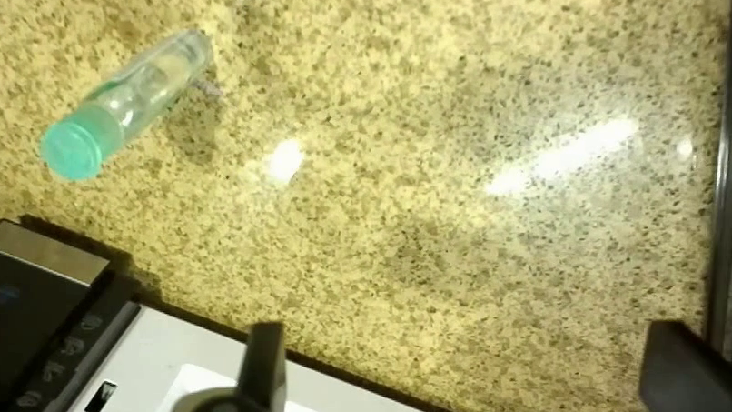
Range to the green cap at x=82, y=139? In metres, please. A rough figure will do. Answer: approx. 0.26 metres
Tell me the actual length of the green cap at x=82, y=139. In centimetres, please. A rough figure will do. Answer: approx. 3 centimetres
